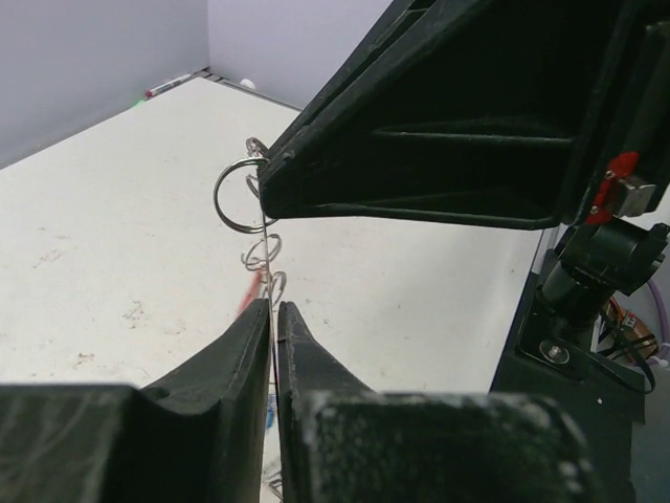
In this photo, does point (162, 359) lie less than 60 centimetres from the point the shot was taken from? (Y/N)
Y
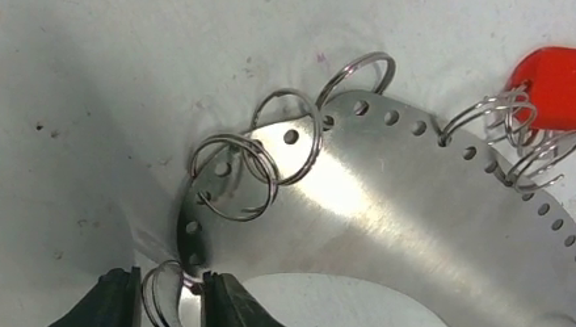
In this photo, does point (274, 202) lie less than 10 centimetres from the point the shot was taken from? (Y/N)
N
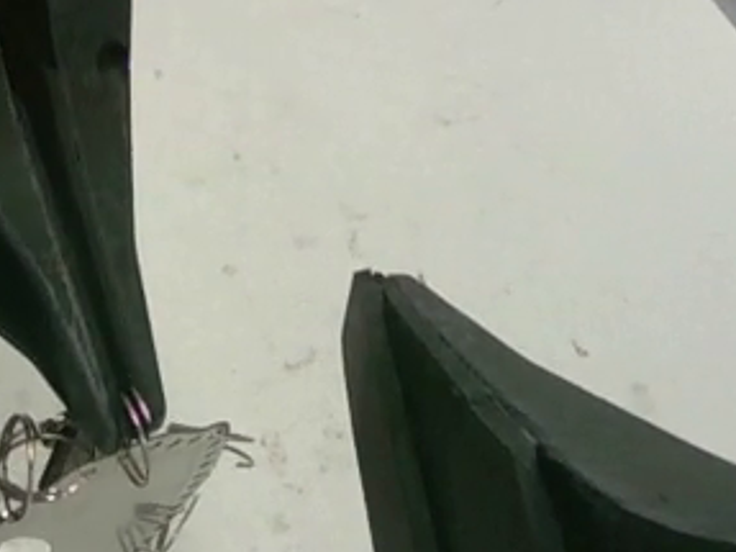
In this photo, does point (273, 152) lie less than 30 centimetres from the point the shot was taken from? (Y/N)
N
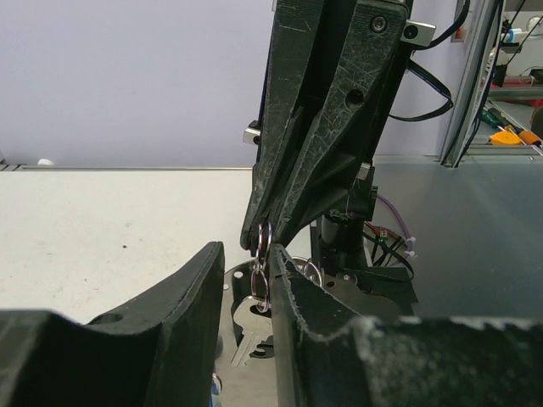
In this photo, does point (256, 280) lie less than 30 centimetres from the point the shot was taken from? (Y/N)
Y
